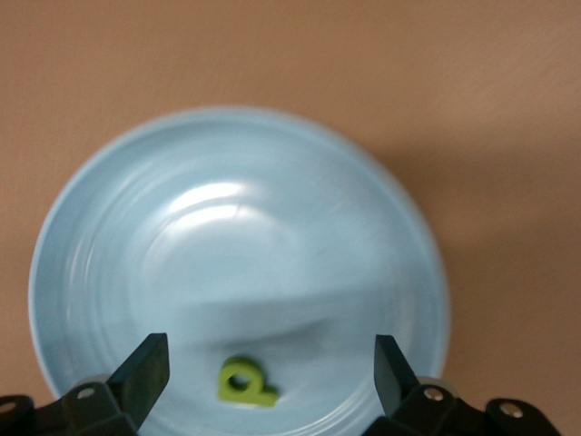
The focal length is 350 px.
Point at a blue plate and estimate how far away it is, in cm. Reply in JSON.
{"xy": [226, 227], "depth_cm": 18.0}
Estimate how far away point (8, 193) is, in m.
0.190
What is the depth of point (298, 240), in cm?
17.8
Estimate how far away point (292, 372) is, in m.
0.188
